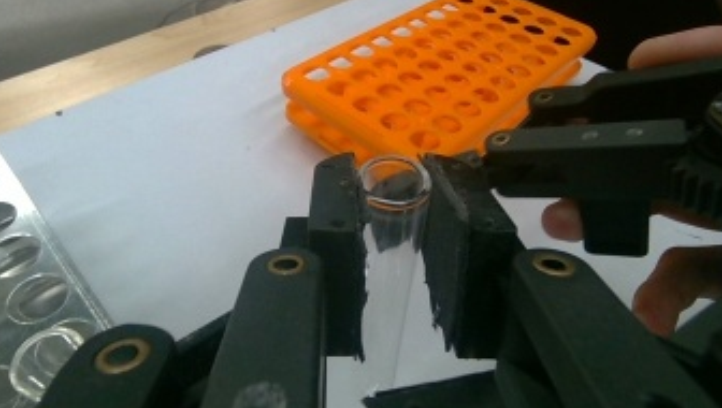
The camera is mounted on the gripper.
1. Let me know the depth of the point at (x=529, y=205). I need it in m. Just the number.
0.308
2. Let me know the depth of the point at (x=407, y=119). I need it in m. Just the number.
0.281
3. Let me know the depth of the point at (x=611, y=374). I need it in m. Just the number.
0.055
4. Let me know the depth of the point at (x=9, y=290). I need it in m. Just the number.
0.154
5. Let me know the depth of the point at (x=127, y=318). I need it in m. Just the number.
0.229
